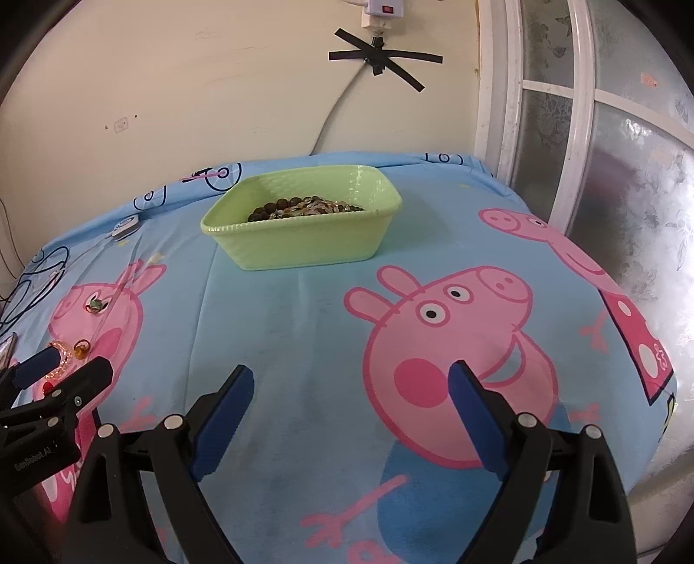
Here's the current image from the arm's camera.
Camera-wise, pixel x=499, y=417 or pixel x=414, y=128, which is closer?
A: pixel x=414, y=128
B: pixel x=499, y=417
B
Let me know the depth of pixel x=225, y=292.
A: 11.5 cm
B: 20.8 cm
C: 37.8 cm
B
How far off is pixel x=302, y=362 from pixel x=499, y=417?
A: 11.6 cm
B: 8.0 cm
A
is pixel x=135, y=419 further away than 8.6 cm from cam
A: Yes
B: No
A
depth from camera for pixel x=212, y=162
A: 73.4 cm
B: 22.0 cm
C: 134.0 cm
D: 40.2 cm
D
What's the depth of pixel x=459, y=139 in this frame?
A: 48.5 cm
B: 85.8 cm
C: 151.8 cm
A
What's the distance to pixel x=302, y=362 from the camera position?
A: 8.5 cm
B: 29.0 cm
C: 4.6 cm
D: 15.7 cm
D
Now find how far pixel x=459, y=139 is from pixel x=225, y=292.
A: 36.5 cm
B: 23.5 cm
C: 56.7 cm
C
